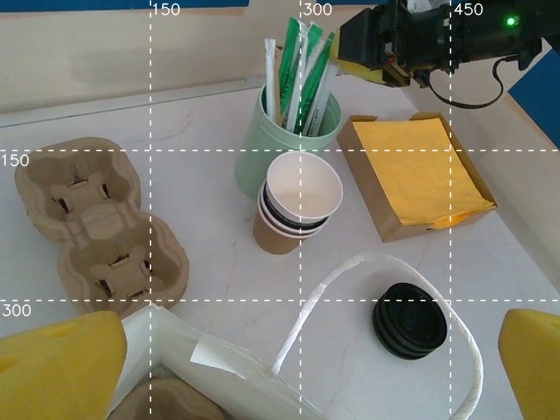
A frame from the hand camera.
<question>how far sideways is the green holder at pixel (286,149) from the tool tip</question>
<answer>For the fingers to line up with the green holder at pixel (286,149), the hand should shift 0.026 meters left.</answer>
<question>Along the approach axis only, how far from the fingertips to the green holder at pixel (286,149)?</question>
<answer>Moving straight along its axis, the tool tip reaches the level of the green holder at pixel (286,149) after 0.342 meters.</answer>
